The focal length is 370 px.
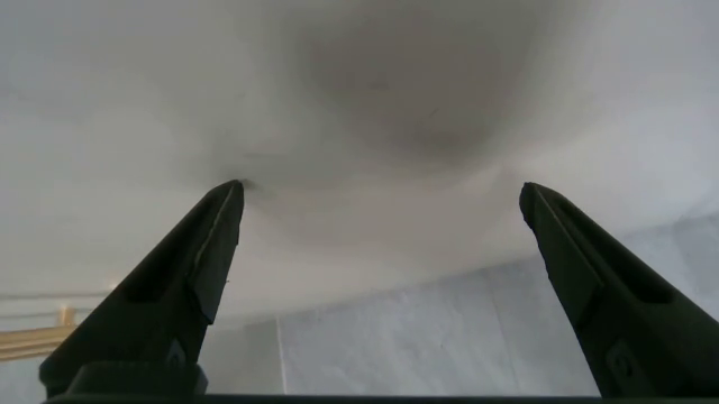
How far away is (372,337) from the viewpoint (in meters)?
0.763

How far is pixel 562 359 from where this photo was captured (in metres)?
0.564

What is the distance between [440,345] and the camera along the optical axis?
0.680 m

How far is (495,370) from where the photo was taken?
0.618 meters

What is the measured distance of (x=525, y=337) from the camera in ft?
1.966

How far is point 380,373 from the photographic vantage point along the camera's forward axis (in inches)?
29.29

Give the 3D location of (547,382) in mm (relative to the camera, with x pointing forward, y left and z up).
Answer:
(571, -295, -283)

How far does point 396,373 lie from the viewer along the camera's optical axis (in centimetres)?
72.4

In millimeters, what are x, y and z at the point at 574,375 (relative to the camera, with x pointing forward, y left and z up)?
(551, -326, -263)

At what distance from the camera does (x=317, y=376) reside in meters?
0.836

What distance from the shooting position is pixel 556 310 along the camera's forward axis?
1.890 feet
